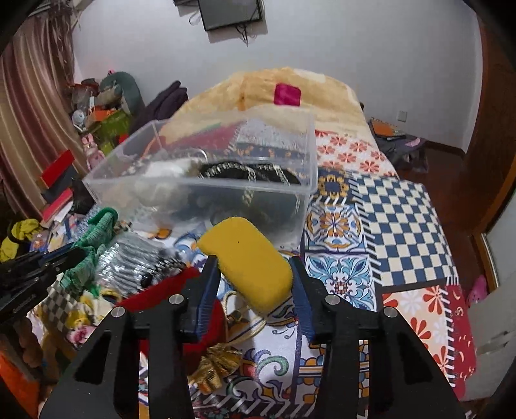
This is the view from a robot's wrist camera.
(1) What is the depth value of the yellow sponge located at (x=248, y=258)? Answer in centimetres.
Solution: The yellow sponge located at (x=248, y=258) sits about 11 centimetres away.
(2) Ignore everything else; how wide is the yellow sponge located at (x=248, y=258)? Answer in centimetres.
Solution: Looks like 3 centimetres.
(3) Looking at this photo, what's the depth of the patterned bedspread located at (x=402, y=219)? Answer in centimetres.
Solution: About 18 centimetres from the camera.
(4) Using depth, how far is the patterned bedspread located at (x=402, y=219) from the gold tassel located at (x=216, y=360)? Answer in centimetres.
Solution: About 23 centimetres.
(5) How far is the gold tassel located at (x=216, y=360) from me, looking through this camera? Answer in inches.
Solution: It's 4 inches away.
